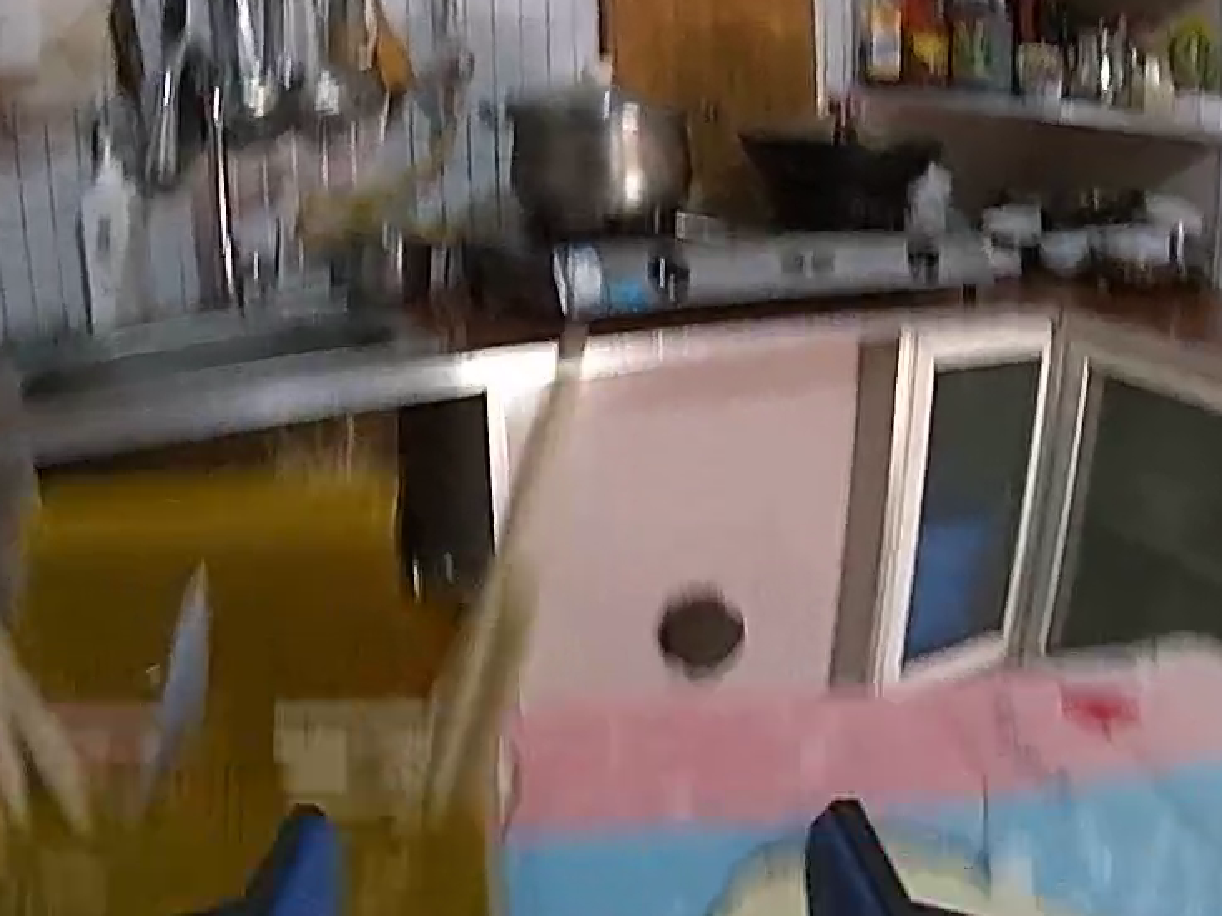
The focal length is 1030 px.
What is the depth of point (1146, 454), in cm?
133.1
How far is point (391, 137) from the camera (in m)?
1.45
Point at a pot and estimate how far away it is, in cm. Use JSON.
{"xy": [597, 162], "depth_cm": 123.9}
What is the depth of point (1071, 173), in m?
1.85
